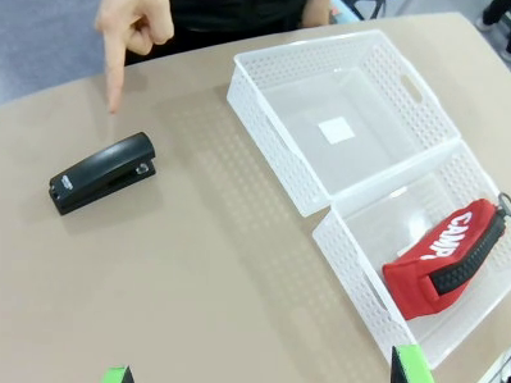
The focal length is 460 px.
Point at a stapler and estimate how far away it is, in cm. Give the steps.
Pixel: (103, 172)
Opposite edges: (52, 196), (154, 149)
Size in pixels = √((154 − 52)² + (196 − 149)²) = 112 px
Real size ≈ 11.8 cm
Distance from the camera = focal length × real size ÷ size in pixels = 460 × 11.8 ÷ 112 = 48.5 cm
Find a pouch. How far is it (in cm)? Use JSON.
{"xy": [447, 259], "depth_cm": 48.6}
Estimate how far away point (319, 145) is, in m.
0.62
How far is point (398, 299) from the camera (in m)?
0.53
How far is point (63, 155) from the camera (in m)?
0.50
